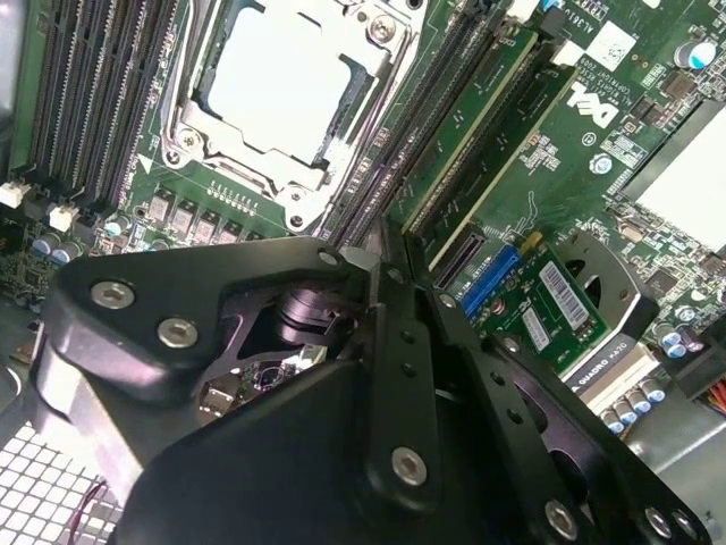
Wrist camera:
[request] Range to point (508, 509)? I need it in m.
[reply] From the viewpoint of this photo, point (508, 509) is 0.068 metres away.
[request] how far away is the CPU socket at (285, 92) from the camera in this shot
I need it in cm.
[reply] The CPU socket at (285, 92) lies at roughly 16.1 centimetres from the camera.
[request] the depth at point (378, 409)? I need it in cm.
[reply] The camera is separated from point (378, 409) by 7.3 centimetres.
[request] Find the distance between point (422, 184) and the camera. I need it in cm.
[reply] From where the picture was taken, point (422, 184) is about 17.0 centimetres away.
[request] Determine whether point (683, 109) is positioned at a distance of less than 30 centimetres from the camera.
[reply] Yes
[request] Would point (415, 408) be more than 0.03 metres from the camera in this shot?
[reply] Yes
